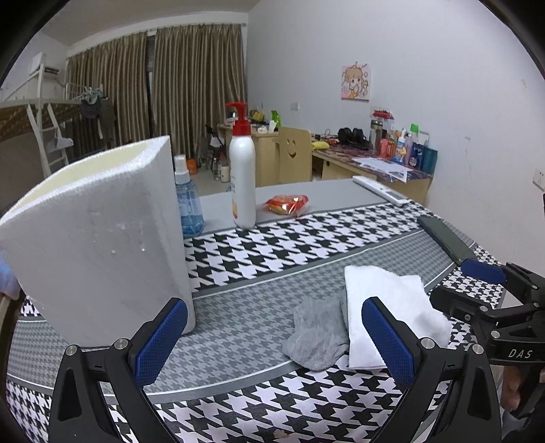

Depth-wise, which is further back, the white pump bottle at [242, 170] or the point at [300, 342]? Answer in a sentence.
Of the white pump bottle at [242, 170] and the point at [300, 342], the more remote from the camera is the white pump bottle at [242, 170].
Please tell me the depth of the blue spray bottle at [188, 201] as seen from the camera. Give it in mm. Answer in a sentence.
Along the camera's viewing axis, the blue spray bottle at [188, 201] is 294 mm out.
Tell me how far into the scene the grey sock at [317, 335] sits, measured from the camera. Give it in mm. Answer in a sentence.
In camera coordinates, the grey sock at [317, 335] has a depth of 170 mm.
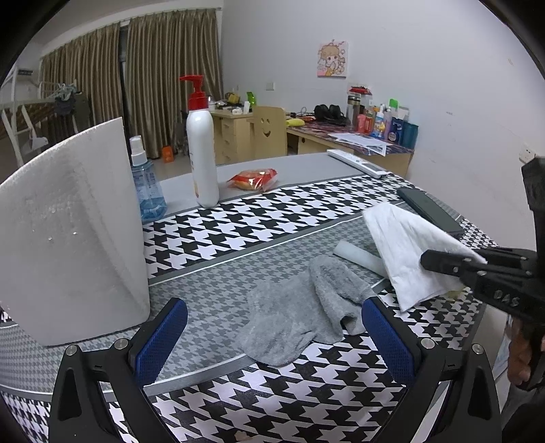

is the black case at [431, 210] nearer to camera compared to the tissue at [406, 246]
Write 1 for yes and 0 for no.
0
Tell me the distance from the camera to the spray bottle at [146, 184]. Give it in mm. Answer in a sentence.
The camera is separated from the spray bottle at [146, 184] by 251 mm.
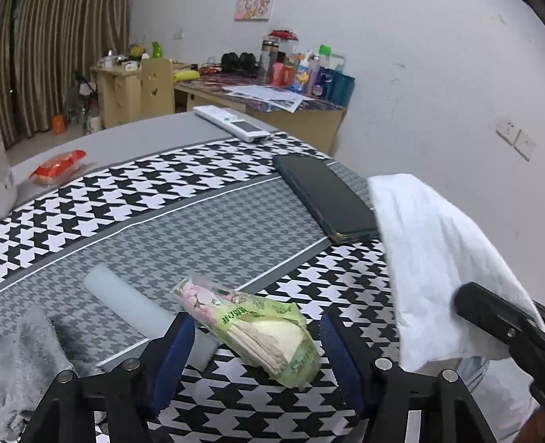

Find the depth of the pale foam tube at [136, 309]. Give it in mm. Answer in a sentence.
The z-distance from the camera to the pale foam tube at [136, 309] is 125 mm.
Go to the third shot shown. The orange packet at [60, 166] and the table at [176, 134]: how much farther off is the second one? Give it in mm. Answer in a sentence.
The range offset of the table at [176, 134] beyond the orange packet at [60, 166] is 149 mm.
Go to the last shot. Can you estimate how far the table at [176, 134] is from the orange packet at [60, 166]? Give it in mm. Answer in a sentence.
The straight-line distance between the orange packet at [60, 166] and the table at [176, 134] is 190 mm.
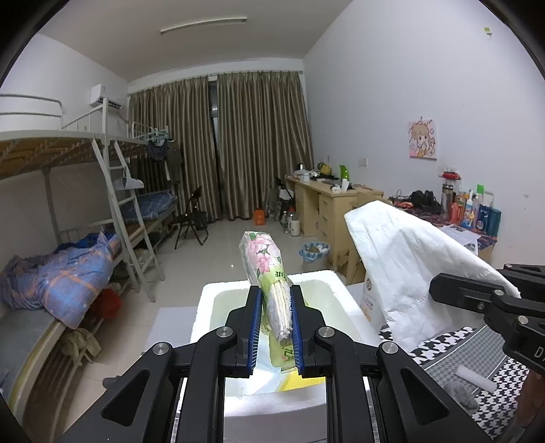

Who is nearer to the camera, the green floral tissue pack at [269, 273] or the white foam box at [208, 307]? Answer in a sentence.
Comparing the green floral tissue pack at [269, 273] with the white foam box at [208, 307], the nearer to the camera is the green floral tissue pack.
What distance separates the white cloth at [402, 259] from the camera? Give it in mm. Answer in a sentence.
The photo places the white cloth at [402, 259] at a depth of 115 mm.
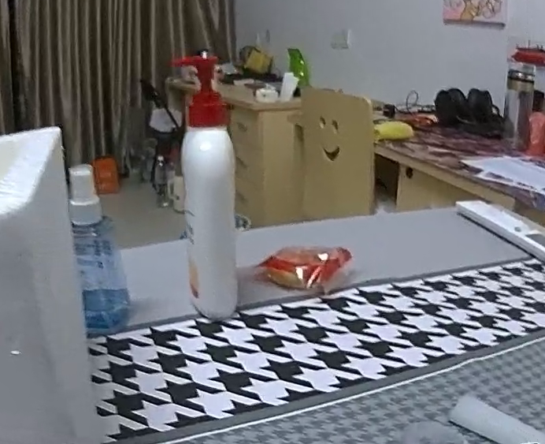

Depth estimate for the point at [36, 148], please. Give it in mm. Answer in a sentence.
The photo places the point at [36, 148] at a depth of 224 mm.
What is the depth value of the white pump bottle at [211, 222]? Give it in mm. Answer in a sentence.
Measured from the camera, the white pump bottle at [211, 222] is 342 mm away.
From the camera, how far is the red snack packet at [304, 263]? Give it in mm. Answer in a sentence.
The red snack packet at [304, 263] sits 414 mm from the camera.
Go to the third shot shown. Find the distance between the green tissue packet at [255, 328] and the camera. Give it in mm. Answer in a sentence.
The scene depth at the green tissue packet at [255, 328] is 110 mm.
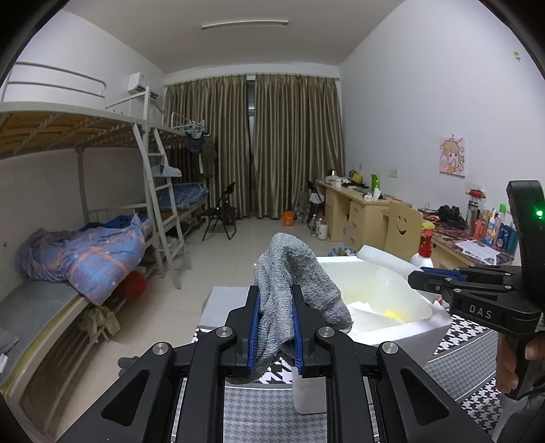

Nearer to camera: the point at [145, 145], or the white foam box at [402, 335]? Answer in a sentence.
Between the white foam box at [402, 335] and the point at [145, 145], the nearer to the camera turns out to be the white foam box at [402, 335].
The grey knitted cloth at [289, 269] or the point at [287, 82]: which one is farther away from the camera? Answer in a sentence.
Seen from the camera, of the grey knitted cloth at [289, 269] and the point at [287, 82] the further one is the point at [287, 82].
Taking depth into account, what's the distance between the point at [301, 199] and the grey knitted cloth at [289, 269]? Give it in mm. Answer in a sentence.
The distance of the point at [301, 199] from the grey knitted cloth at [289, 269] is about 3335 mm.
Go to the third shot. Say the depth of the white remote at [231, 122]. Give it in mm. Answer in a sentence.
The distance between the camera and the white remote at [231, 122] comes out to 382 mm.
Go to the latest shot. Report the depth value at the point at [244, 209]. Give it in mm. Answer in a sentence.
The scene depth at the point at [244, 209] is 3706 mm.
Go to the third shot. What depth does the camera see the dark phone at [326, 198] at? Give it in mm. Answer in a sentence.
The dark phone at [326, 198] has a depth from the camera of 263 mm.
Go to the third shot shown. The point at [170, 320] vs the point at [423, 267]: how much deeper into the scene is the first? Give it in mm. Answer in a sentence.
The depth of the point at [170, 320] exceeds that of the point at [423, 267] by 22 mm.
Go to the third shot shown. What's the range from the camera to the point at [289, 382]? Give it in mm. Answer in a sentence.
Measured from the camera, the point at [289, 382] is 105 mm away.
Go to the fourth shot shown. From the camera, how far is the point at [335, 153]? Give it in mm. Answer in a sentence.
The point at [335, 153] has a depth from the camera of 2660 mm.
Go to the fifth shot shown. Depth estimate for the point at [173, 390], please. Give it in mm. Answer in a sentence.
The point at [173, 390] appears at a camera distance of 289 mm.
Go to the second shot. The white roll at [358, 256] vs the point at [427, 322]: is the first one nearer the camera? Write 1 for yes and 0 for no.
0
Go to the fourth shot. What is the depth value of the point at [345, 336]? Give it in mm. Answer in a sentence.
Relative to the camera, the point at [345, 336] sits at a depth of 75 mm.
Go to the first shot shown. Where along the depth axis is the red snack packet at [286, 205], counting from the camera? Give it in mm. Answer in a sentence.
The red snack packet at [286, 205] has a depth from the camera of 379 mm.
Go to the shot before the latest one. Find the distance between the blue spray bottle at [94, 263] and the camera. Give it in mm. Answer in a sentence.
As far as I can tell, the blue spray bottle at [94, 263] is 338 mm from the camera.
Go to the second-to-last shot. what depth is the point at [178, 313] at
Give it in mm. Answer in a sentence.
The camera sees the point at [178, 313] at a depth of 379 mm.
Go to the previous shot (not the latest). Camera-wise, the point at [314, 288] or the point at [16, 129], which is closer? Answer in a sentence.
Between the point at [314, 288] and the point at [16, 129], the one closer to the camera is the point at [314, 288].
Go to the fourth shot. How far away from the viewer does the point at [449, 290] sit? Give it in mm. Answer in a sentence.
The depth of the point at [449, 290] is 90 mm.
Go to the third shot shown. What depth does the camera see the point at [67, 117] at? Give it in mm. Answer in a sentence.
Relative to the camera, the point at [67, 117] sits at a depth of 2080 mm.
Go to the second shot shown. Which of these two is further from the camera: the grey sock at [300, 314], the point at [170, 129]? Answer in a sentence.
Between the grey sock at [300, 314] and the point at [170, 129], the greater distance from the camera belongs to the point at [170, 129].
